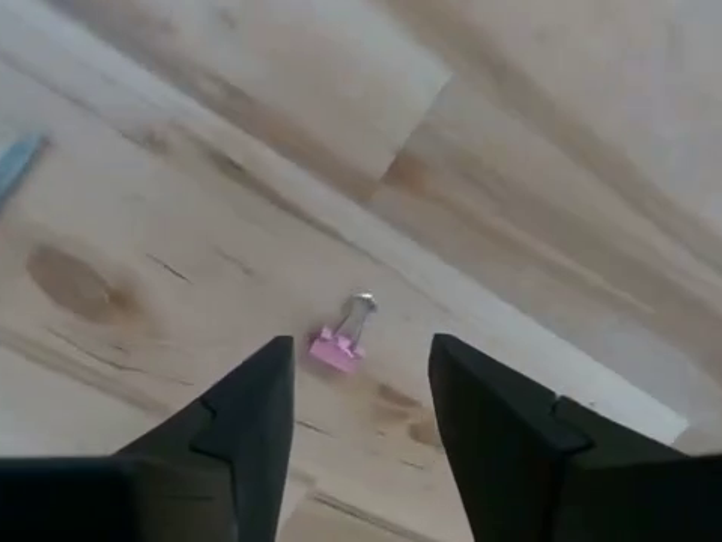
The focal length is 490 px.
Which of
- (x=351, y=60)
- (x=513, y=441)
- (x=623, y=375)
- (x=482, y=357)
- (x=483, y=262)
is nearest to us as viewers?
(x=513, y=441)

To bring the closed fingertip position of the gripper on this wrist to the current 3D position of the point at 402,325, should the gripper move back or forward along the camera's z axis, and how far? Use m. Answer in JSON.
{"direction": "forward", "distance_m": 0.046}

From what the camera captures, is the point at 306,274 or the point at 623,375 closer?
the point at 306,274

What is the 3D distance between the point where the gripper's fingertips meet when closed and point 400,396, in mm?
61

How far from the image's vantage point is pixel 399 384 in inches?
6.41

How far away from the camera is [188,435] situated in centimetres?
6.1

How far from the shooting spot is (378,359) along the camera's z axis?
159mm

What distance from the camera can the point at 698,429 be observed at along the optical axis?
18.4 centimetres

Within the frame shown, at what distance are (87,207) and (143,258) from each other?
2.1cm

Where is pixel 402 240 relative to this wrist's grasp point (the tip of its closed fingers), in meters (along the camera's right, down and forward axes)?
(0.010, -0.028, 0.037)

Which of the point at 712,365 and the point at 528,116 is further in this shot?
the point at 712,365

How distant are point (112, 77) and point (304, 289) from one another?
0.078m

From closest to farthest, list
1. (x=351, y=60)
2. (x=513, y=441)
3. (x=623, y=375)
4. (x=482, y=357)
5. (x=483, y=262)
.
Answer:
1. (x=513, y=441)
2. (x=482, y=357)
3. (x=351, y=60)
4. (x=483, y=262)
5. (x=623, y=375)

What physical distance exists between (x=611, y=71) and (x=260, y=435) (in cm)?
13.3

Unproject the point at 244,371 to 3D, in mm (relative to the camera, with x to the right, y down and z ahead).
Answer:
(-20, 17, 83)

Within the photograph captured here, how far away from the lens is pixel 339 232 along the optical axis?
0.143 metres

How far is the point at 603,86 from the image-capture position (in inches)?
5.48

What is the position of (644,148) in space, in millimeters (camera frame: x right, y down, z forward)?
(81, -35, 146)

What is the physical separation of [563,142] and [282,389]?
109 mm

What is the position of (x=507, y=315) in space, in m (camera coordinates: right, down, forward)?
(0.046, 0.014, 0.159)

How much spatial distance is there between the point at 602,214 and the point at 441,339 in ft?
0.256

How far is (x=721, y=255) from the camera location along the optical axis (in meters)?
0.161

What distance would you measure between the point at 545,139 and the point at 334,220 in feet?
0.208

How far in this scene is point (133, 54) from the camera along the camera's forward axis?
12.1 cm

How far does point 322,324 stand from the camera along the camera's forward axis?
0.500 ft

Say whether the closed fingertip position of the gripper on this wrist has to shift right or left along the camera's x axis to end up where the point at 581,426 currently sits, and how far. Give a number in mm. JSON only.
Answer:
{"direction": "right", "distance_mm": 28}

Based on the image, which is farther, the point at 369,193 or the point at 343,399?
the point at 343,399
